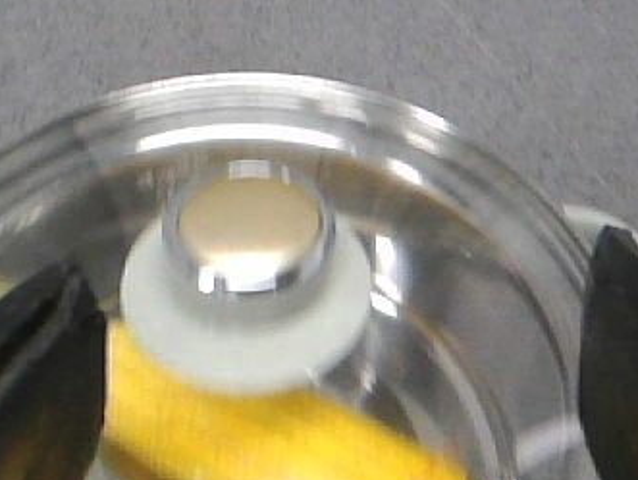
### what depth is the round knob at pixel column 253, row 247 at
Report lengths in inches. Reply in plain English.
The round knob at pixel column 253, row 247 has a depth from the camera of 9.6 inches.

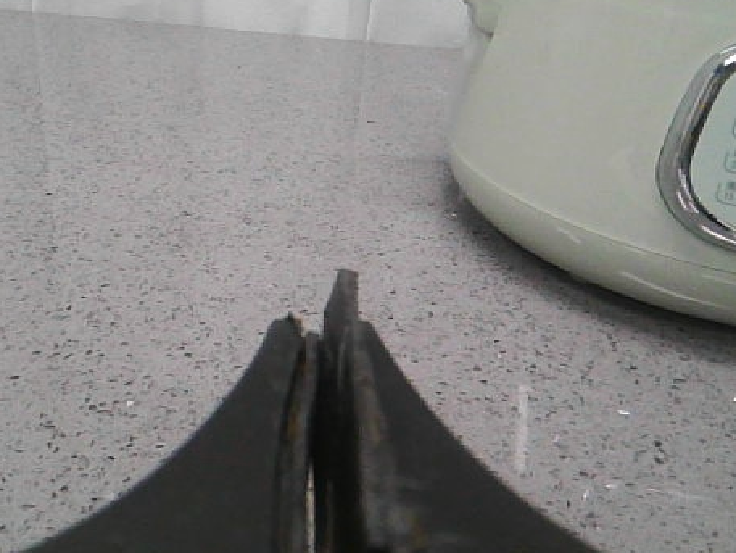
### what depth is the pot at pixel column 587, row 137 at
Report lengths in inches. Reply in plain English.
The pot at pixel column 587, row 137 has a depth from the camera of 11.5 inches.

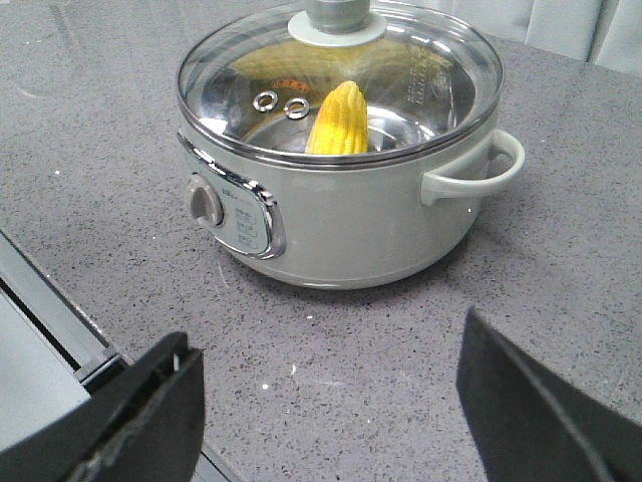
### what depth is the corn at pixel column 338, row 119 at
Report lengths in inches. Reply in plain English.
The corn at pixel column 338, row 119 has a depth from the camera of 16.0 inches.

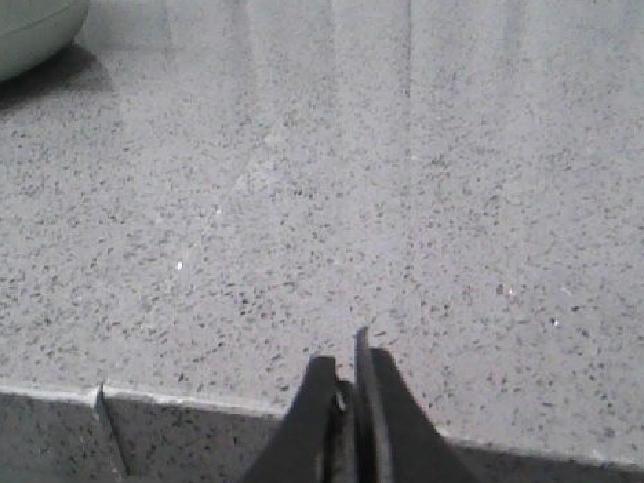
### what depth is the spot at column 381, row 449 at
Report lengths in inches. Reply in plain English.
The spot at column 381, row 449 has a depth from the camera of 3.3 inches.

